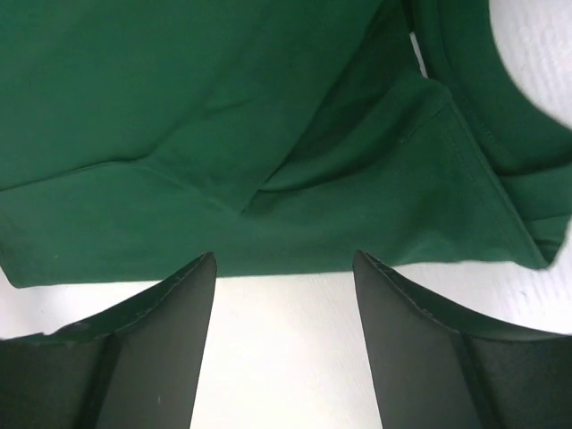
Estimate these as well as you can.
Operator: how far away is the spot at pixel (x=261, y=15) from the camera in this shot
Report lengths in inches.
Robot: 7.6 inches.
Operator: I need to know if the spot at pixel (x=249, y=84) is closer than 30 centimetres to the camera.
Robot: Yes.
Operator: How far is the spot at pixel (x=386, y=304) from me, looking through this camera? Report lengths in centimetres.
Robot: 10.3 centimetres.
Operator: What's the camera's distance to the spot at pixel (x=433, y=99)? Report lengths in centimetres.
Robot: 15.9 centimetres.
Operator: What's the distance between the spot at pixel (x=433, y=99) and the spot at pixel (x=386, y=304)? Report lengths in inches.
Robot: 4.1 inches.
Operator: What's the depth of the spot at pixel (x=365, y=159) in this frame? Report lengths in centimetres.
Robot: 19.6 centimetres.
